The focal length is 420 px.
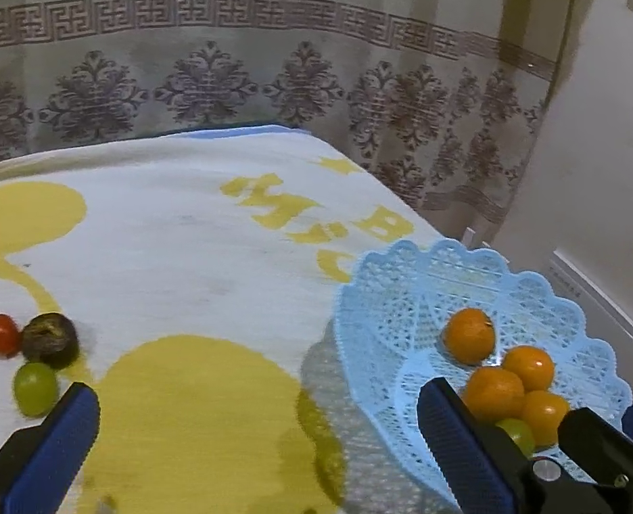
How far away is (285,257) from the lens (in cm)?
33.1

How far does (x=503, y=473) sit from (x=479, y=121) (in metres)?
1.004

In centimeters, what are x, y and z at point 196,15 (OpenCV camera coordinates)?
(-14.3, -31.3, 45.3)

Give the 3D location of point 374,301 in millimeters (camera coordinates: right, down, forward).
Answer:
(38, 28, 267)

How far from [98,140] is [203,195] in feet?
0.781

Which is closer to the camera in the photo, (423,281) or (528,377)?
(528,377)

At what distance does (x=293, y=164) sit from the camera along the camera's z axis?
1.482 feet

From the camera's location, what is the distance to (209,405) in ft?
0.739

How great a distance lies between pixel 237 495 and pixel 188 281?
0.532 feet

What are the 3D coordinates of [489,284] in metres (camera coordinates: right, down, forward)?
(0.136, 0.020, 0.305)

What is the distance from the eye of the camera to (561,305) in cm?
28.1

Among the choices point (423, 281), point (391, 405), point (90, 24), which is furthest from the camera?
point (90, 24)

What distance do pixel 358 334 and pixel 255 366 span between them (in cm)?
6.7

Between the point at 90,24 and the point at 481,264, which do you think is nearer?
the point at 481,264

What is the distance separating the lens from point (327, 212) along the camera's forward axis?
1.269 ft

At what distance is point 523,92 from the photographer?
2.787 feet

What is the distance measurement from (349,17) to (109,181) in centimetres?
42.1

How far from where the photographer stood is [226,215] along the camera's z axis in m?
0.359

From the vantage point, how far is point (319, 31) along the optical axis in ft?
1.847

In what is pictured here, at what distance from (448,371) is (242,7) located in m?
0.492

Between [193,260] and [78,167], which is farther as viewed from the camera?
[78,167]

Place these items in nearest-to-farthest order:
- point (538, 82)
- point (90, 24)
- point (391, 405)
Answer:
point (391, 405)
point (90, 24)
point (538, 82)

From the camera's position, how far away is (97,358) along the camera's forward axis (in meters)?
0.231
